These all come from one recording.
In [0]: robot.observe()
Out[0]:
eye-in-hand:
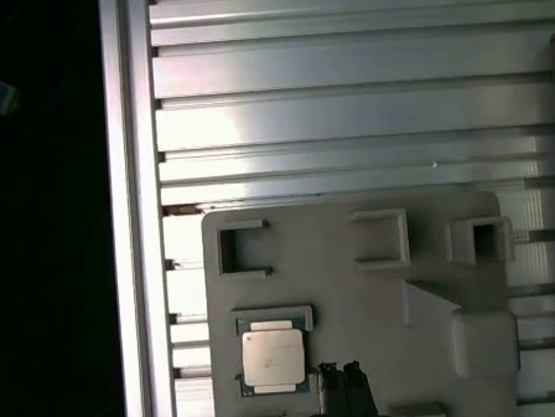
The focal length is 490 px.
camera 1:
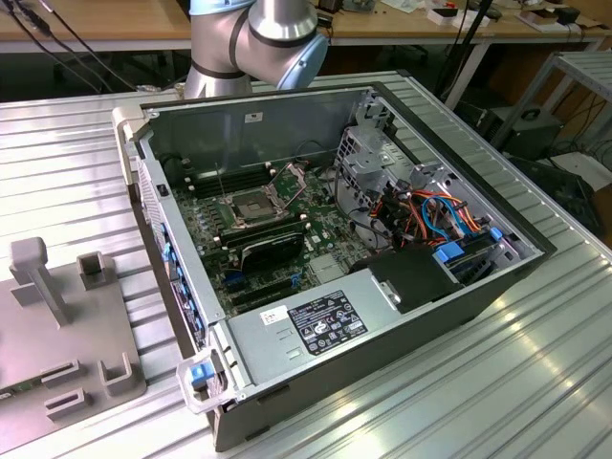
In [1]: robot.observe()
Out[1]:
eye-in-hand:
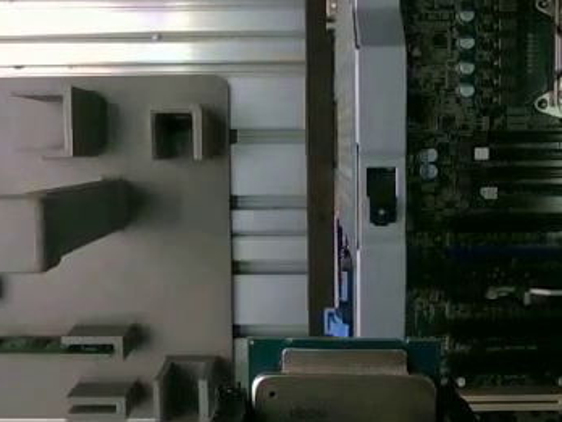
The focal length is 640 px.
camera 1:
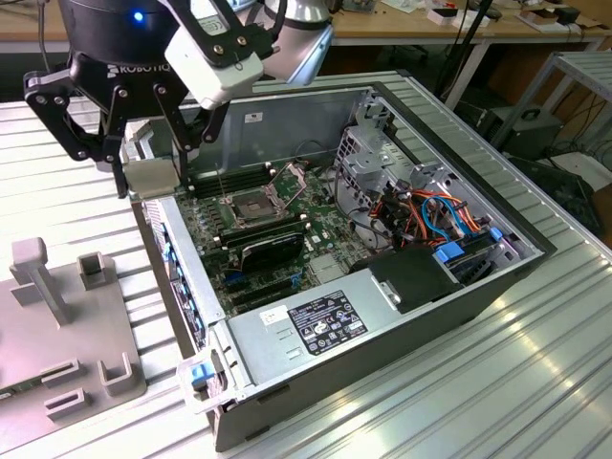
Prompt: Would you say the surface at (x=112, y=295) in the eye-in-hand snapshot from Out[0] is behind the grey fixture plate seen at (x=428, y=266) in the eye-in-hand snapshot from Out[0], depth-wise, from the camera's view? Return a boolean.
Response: true

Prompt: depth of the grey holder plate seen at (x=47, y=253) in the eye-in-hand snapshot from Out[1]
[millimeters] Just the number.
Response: 248

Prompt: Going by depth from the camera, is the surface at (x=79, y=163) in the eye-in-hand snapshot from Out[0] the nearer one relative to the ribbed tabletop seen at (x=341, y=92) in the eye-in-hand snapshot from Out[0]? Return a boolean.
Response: false

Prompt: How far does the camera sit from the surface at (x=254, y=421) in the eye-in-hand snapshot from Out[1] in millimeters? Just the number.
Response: 145

